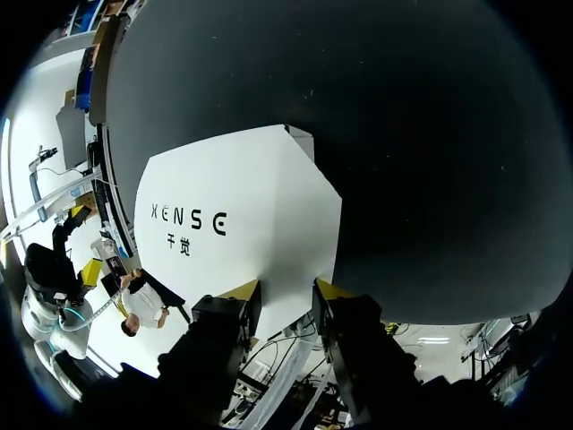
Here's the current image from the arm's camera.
- Is point x=247, y=213 nearer than 20 centimetres to the camera or not?
- yes
- Say which is more distant from the camera: point x=375, y=92 or point x=267, y=69.
- point x=267, y=69
- Pick the nearer of point x=195, y=317 and the box near x=234, y=216.
- point x=195, y=317
- camera to point x=324, y=286 distance pls
- 9.8 centimetres
- What depth does the camera see point x=235, y=115 at?
- 15.3 centimetres
